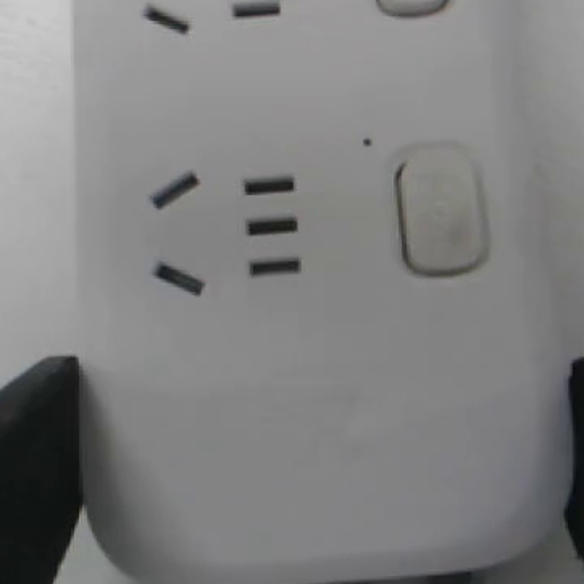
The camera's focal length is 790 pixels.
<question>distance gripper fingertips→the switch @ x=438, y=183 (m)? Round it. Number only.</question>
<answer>0.04</answer>
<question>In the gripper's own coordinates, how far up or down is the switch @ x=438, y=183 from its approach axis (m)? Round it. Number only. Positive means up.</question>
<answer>0.04</answer>
